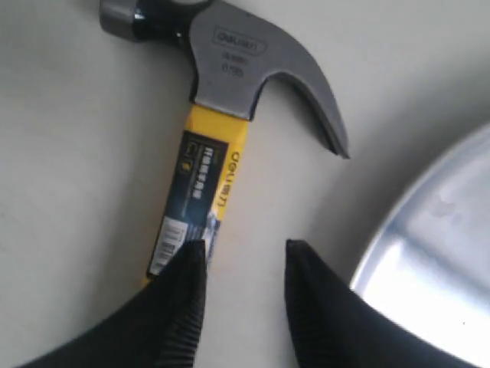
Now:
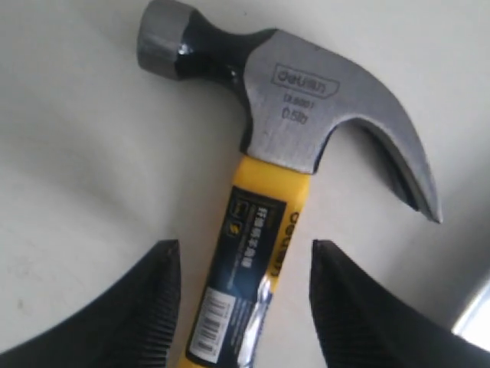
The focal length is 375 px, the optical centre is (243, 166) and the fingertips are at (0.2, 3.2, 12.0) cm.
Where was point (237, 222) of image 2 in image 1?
[188, 160]
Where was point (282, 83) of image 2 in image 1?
[221, 43]
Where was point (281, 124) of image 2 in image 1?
[221, 77]
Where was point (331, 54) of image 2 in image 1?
[259, 19]
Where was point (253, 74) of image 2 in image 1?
[197, 35]
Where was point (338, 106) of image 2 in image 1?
[266, 62]
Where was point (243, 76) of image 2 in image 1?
[188, 36]
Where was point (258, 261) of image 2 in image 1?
[206, 192]
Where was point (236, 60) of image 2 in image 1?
[182, 24]
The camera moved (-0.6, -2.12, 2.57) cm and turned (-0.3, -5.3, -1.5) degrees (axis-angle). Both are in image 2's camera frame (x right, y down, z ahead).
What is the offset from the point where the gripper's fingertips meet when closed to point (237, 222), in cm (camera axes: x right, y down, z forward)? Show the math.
In image 1: (188, 160)
Lens distortion: small
With the camera's turn undone = (188, 160) rotated by (0.3, 5.3, 1.5) degrees = (223, 157)
Shift in y = 157 - 222 = -65 px
Pixels from centre = 157 - 166 = -9 px
Depth = (focal length * move down - pixels from centre * move ahead) / shift = (375 * (-2.12) - (-9) * 2.57) / (-65) = (-795 - (-23.13)) / (-65) = -771.87 / (-65) = 11.9 cm
Right of the camera = (x - centre x) * depth / focal length = (237 - 243) * 11.9 / 375 = -0.2 cm
Down from the camera = (y - centre y) * depth / focal length = (222 - 166) * 11.9 / 375 = 1.8 cm
From the fingertips = (right, down, depth) - fingertips = (-0.2, 1.8, 11.9) - (0.2, 3.2, 12.0) = (-0.4, -1.4, -0.1) cm
Between the fingers? maybe
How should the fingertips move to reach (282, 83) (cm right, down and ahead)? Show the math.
In image 1: (221, 43)
Lens distortion: small
With the camera's turn undone = (221, 43) rotated by (0.3, 5.3, 1.5) degrees = (259, 41)
Shift in y = 41 - 83 = -42 px
Pixels from centre = 41 - 166 = -125 px
Depth = (focal length * move down - pixels from centre * move ahead) / shift = (375 * (-2.12) - (-125) * 2.57) / (-42) = (-795 - (-321.25)) / (-42) = -473.75 / (-42) = 11.3 cm
Right of the camera = (x - centre x) * depth / focal length = (282 - 243) * 11.3 / 375 = 1.2 cm
Down from the camera = (y - centre y) * depth / focal length = (83 - 166) * 11.3 / 375 = -2.5 cm
From the fingertips = (right, down, depth) - fingertips = (1.2, -2.5, 11.3) - (0.2, 3.2, 12.0) = (1.0, -5.7, -0.7) cm
Between the fingers? no
